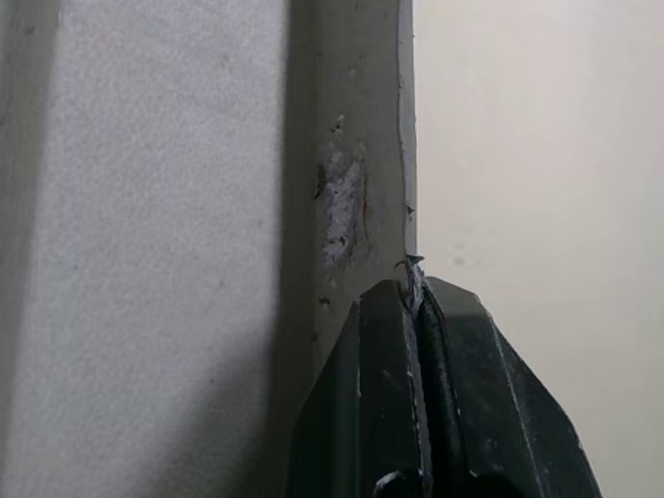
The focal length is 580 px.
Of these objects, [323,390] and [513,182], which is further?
[513,182]

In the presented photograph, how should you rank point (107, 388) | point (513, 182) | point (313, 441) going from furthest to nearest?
1. point (513, 182)
2. point (107, 388)
3. point (313, 441)

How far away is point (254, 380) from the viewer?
0.309 feet

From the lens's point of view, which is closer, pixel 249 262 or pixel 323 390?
pixel 323 390

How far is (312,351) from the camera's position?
101mm

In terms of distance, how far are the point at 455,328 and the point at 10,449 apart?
62 mm

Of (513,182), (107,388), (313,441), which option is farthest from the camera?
(513,182)

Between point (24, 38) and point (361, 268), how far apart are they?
6.8 centimetres

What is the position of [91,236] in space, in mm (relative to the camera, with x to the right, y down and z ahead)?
(-37, -2, 91)

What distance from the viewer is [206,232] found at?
0.098 m

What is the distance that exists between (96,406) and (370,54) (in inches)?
2.92

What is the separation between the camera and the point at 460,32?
126 mm

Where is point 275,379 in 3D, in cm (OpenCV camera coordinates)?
(-0.9, 2.2, 9.6)

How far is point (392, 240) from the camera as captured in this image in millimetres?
92

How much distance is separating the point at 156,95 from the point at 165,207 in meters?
0.021

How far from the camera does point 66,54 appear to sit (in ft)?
0.322

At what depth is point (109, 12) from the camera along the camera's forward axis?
103 mm

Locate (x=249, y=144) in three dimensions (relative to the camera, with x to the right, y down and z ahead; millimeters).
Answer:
(-15, -19, 106)

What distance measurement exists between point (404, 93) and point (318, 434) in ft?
0.193

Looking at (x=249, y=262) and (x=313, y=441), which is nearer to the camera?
(x=313, y=441)

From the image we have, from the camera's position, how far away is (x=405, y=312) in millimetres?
81

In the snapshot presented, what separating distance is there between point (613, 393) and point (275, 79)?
9.5cm

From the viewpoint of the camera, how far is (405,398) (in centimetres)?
6.4
